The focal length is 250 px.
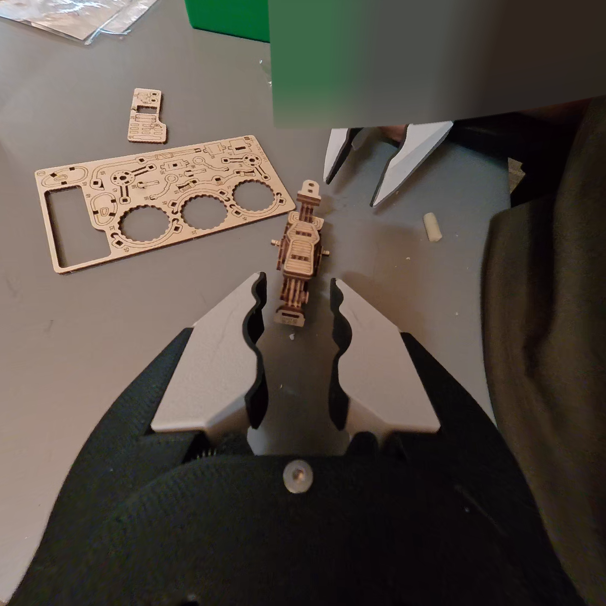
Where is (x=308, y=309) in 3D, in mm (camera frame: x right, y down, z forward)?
(4, 5, 178)

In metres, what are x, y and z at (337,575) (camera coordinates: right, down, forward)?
(0.005, 0.042, 0.039)

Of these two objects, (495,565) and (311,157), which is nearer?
(495,565)

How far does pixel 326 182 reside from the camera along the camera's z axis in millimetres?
187

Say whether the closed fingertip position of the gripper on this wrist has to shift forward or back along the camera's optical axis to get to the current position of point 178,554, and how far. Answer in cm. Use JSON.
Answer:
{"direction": "back", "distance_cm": 11.2}

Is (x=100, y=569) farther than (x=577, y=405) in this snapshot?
No

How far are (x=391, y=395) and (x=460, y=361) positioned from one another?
0.142 m

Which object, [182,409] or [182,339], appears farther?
[182,339]

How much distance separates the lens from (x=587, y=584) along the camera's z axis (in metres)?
0.130

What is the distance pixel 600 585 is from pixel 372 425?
183mm

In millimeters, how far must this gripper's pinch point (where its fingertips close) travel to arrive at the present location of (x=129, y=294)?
111

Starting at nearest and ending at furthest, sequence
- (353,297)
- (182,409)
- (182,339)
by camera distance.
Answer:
(182,409), (182,339), (353,297)

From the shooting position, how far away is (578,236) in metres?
0.163

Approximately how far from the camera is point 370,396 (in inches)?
2.77

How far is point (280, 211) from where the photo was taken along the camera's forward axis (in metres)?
0.202

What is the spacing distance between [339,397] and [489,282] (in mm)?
191

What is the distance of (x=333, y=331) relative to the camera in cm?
11.2

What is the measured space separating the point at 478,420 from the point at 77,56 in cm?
40.1

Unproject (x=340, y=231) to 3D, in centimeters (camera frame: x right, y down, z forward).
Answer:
(3.1, -5.8, 20.9)

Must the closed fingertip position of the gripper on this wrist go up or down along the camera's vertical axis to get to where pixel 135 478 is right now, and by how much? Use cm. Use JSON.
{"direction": "down", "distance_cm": 5.1}

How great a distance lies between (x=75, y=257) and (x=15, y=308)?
4.2 cm

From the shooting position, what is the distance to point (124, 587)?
3.8 centimetres

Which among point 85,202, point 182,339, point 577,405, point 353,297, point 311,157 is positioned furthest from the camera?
point 311,157

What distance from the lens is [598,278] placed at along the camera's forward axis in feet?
0.488

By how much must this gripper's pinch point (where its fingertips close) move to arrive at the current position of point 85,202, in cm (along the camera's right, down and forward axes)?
(-15.5, -5.7, 2.8)

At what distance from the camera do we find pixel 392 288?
0.196 metres

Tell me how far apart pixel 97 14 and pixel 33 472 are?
415 millimetres
